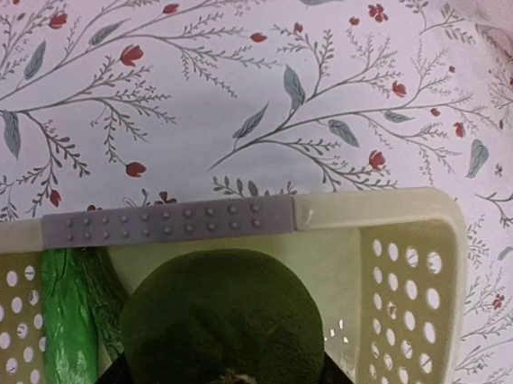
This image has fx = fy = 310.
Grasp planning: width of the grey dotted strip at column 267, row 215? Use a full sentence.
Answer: To grasp the grey dotted strip at column 267, row 215, the gripper must open about 1.1cm.
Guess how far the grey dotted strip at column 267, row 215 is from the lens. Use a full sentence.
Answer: The grey dotted strip at column 267, row 215 appears at a camera distance of 8.6cm.
